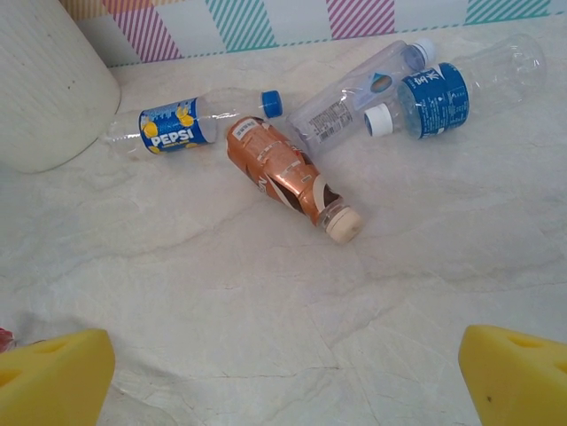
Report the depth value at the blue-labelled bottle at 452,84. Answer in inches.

12.4 inches

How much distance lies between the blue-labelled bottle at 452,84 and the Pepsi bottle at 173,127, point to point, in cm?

30.0 centimetres

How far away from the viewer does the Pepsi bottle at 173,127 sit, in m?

0.412 metres

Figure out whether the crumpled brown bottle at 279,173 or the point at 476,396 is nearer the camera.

the point at 476,396

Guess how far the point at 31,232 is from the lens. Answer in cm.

46.8 centimetres

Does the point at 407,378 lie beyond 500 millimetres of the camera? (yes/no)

no

